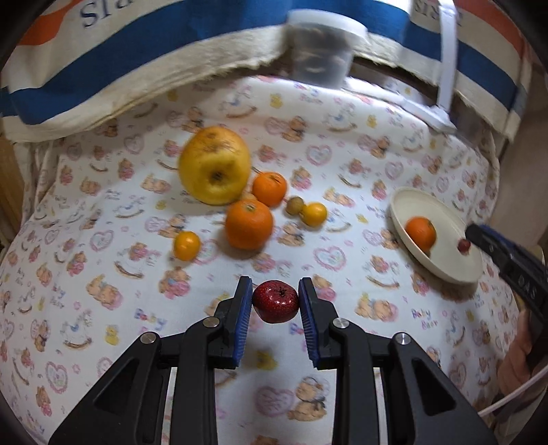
the spot at pixel 161,292 camera depth = 16.2 centimeters
more distant of the spot at pixel 171,340 / the spot at pixel 391,188 = The spot at pixel 391,188
the spot at pixel 374,328 depth estimate = 16.1 centimeters
estimated depth of the spot at pixel 298,105 = 22.5 centimeters
the spot at pixel 331,64 camera depth = 19.7 centimeters
